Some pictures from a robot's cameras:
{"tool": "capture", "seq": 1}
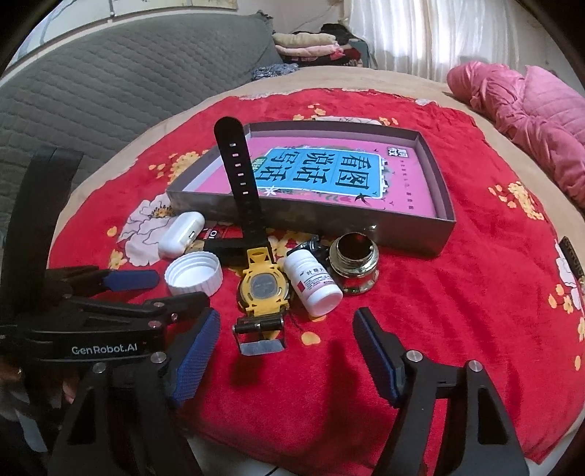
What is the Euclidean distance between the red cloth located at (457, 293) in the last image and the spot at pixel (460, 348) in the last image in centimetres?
The direct distance between the red cloth located at (457, 293) in the last image and the spot at pixel (460, 348) in the last image works out to 4.7 centimeters.
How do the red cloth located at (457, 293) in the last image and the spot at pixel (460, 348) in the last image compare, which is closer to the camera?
Looking at the red cloth located at (457, 293) in the last image and the spot at pixel (460, 348) in the last image, the camera sits closer to the spot at pixel (460, 348) in the last image.
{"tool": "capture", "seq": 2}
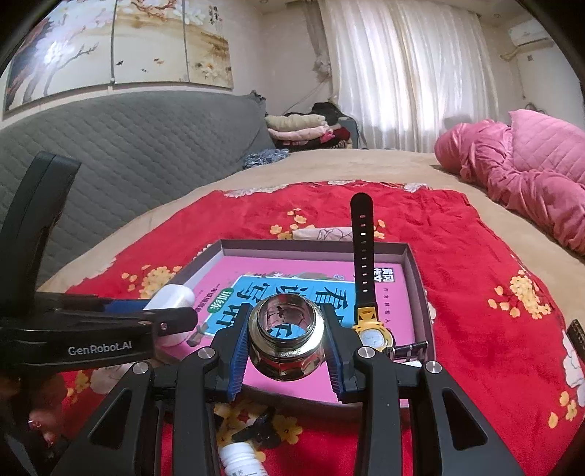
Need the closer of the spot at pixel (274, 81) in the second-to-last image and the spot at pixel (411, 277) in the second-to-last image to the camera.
Between the spot at pixel (274, 81) in the second-to-last image and the spot at pixel (411, 277) in the second-to-last image, the one more in the foreground is the spot at pixel (411, 277) in the second-to-last image.
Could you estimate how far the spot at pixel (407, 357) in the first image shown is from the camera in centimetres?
The spot at pixel (407, 357) in the first image shown is at a depth of 7.0 centimeters.
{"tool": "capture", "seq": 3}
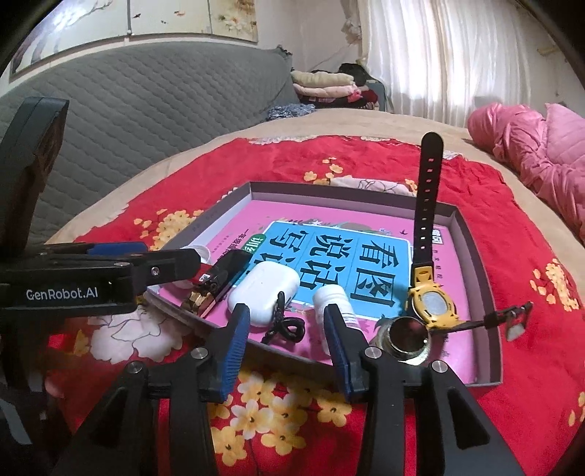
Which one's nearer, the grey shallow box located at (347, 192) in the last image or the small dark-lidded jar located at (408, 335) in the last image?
For the grey shallow box located at (347, 192) in the last image versus the small dark-lidded jar located at (408, 335) in the last image, closer to the camera is the small dark-lidded jar.
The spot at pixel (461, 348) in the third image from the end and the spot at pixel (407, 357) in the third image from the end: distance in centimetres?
Taking depth into account, the spot at pixel (461, 348) in the third image from the end and the spot at pixel (407, 357) in the third image from the end are 9.3 centimeters apart.
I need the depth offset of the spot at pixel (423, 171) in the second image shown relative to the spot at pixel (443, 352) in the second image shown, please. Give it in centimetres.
From the viewpoint, the spot at pixel (423, 171) in the second image shown is farther than the spot at pixel (443, 352) in the second image shown by approximately 66.6 centimeters.
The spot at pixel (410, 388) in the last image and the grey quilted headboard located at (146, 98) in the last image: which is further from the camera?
Out of the spot at pixel (410, 388) in the last image and the grey quilted headboard located at (146, 98) in the last image, the one further from the camera is the grey quilted headboard located at (146, 98) in the last image.
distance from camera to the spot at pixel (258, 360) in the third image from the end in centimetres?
The image puts the spot at pixel (258, 360) in the third image from the end at a depth of 13.4 centimeters.
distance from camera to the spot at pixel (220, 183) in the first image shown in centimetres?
The spot at pixel (220, 183) in the first image shown appears at a camera distance of 27.7 centimeters.
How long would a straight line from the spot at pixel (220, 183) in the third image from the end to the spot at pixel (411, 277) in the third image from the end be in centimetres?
The vector from the spot at pixel (220, 183) in the third image from the end to the spot at pixel (411, 277) in the third image from the end has a length of 24.5 centimeters.
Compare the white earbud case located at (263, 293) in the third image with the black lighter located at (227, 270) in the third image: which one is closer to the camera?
Between the black lighter located at (227, 270) in the third image and the white earbud case located at (263, 293) in the third image, the nearer to the camera turns out to be the white earbud case.
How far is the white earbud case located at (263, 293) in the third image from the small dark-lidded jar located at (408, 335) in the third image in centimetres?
The estimated distance from the small dark-lidded jar located at (408, 335) in the third image to the white earbud case located at (263, 293) in the third image is 10.4 centimeters.
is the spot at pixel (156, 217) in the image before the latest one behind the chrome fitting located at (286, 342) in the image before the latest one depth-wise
yes
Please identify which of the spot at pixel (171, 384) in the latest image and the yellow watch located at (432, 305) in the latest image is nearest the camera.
Looking at the spot at pixel (171, 384) in the latest image and the yellow watch located at (432, 305) in the latest image, the camera sits closer to the spot at pixel (171, 384) in the latest image.
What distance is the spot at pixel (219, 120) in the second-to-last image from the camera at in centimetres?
The scene depth at the spot at pixel (219, 120) in the second-to-last image is 116.5 centimeters.
